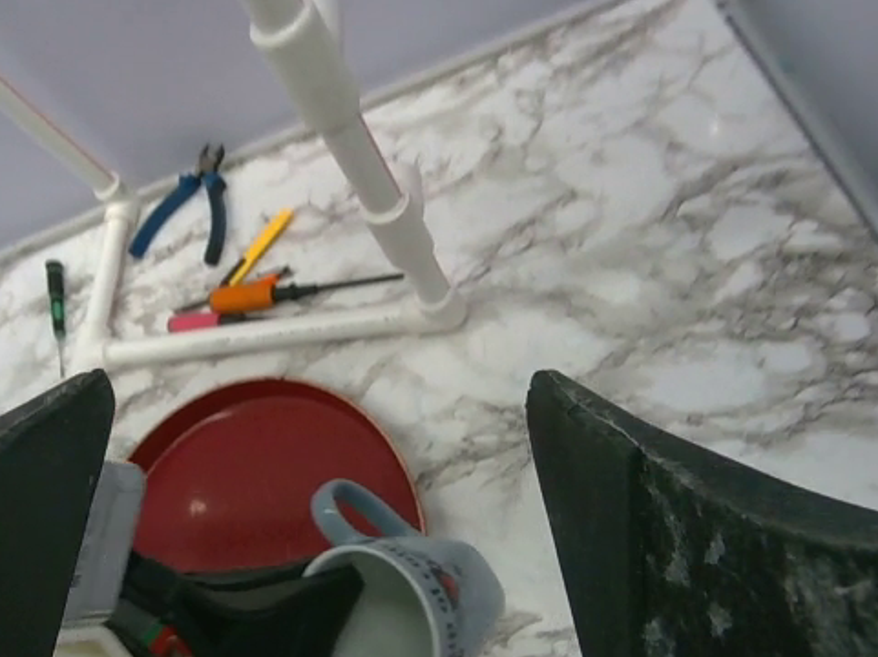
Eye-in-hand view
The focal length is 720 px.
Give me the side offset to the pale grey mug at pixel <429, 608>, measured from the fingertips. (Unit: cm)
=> 3.8 cm right.
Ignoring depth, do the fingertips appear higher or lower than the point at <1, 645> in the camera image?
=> Higher.
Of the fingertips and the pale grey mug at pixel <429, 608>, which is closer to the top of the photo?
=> The fingertips.
